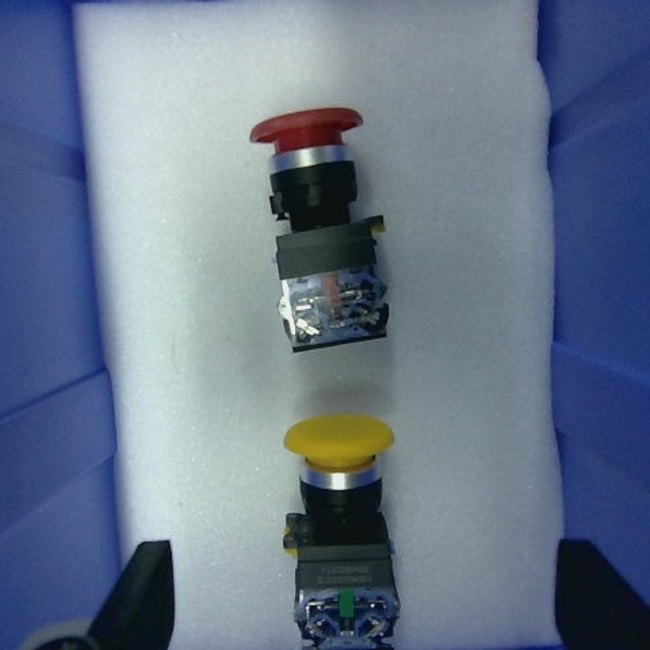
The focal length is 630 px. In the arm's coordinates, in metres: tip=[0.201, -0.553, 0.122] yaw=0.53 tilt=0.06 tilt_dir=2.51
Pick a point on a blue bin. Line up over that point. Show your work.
Blue bin: pixel (0, 524)
Going straight down, the gripper lands at: (363, 488)
Offset right in the picture: about -0.099 m
Offset up in the picture: about 0.006 m, after correcting for the viewing angle (in raw pixels, the point is below the landing spot)
Picture right, in the arm's axes = (cos(yaw), sin(yaw)) = (cos(0.53), sin(0.53)) = (0.863, 0.506)
Picture up, in the arm's axes = (-sin(yaw), cos(yaw)) = (-0.506, 0.863)
Move = offset right * picture right + offset up * picture up = -0.099 * (0.863, 0.506) + 0.006 * (-0.506, 0.863) = (-0.088, -0.045) m
Goal = tip + move = (0.201, -0.553) + (-0.088, -0.045) = (0.113, -0.598) m
Length of the move = sqrt((-0.088)^2 + (-0.045)^2) = 0.099 m
Already lined up (within 0.02 m)? 0.099 >= 0.02, so no
